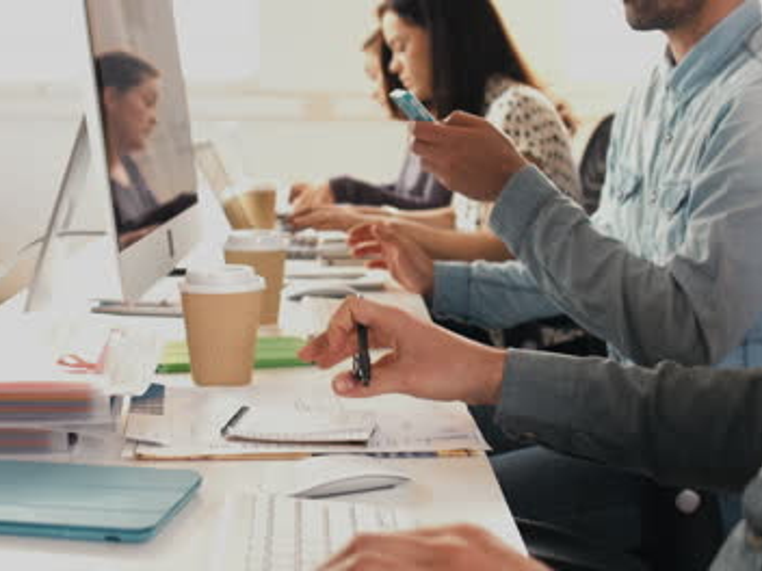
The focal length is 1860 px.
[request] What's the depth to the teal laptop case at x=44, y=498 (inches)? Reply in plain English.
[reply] Along the camera's viewing axis, the teal laptop case at x=44, y=498 is 53.4 inches out.
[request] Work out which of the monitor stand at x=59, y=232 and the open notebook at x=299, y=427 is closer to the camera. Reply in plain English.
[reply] Of the monitor stand at x=59, y=232 and the open notebook at x=299, y=427, the one in front from the camera's view is the open notebook.
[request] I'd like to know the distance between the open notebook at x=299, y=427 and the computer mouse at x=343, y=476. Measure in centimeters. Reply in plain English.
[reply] Straight-line distance, the open notebook at x=299, y=427 to the computer mouse at x=343, y=476: 15.6 centimeters.
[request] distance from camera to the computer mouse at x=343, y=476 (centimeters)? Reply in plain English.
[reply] From where the picture was taken, the computer mouse at x=343, y=476 is about 141.2 centimeters away.
